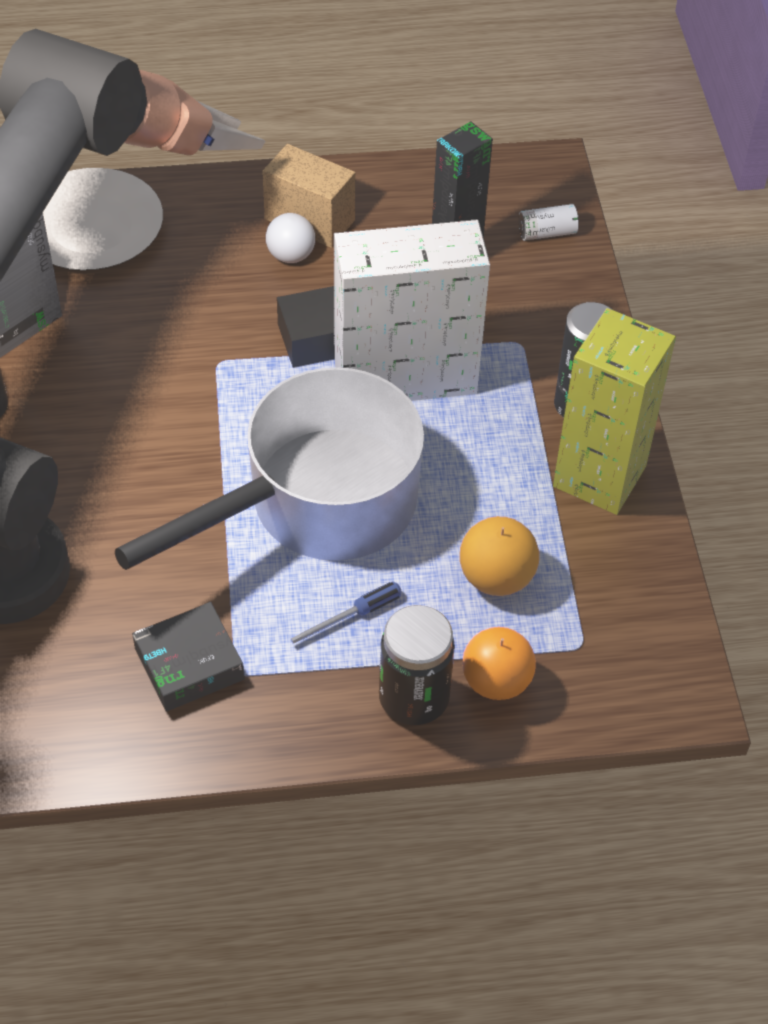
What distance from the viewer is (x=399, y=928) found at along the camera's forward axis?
217.2 centimetres

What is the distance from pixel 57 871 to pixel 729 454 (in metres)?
1.163

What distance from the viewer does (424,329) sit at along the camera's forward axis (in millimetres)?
1741

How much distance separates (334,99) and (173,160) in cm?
31.9

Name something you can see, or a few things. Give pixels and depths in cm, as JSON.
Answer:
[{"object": "ball", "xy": [290, 238], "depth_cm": 190.5}]

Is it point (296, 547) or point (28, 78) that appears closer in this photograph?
point (28, 78)

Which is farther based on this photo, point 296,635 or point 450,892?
point 450,892

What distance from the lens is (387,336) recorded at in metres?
1.741

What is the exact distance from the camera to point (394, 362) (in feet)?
5.822

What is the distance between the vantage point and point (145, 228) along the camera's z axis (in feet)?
6.426

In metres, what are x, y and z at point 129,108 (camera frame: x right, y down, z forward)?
(-0.237, -0.375, 1.621)

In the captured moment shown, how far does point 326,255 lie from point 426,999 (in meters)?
0.903

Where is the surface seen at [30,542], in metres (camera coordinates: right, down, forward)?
(-0.330, 0.028, 1.627)

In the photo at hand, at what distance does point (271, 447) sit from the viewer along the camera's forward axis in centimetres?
176.7

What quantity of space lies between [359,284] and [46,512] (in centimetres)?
36.8

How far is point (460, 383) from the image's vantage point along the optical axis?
5.963 ft

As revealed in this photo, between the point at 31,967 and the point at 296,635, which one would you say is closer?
the point at 296,635

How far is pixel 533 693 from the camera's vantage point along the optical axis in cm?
162.4
